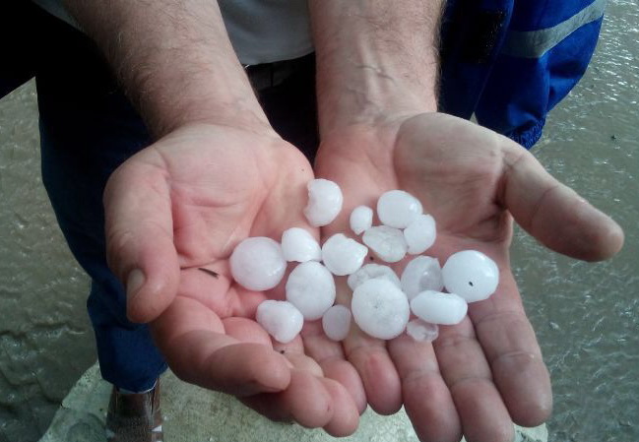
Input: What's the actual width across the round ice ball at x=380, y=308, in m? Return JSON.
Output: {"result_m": 0.026}
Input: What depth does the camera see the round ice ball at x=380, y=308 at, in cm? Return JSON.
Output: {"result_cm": 40.9}
